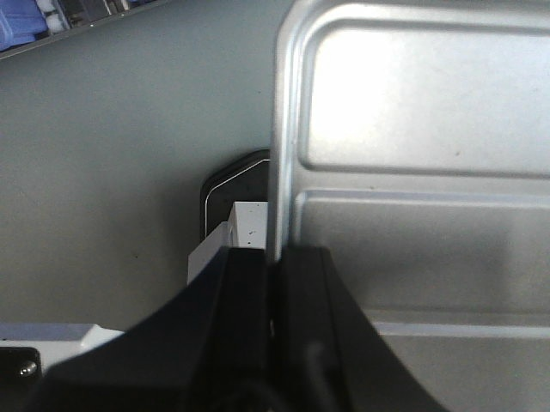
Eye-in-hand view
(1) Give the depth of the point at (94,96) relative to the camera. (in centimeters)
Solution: roughly 88.3 centimeters
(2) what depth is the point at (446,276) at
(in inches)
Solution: roughly 4.4 inches
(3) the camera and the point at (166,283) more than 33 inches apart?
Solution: yes
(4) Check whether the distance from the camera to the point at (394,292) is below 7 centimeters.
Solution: no
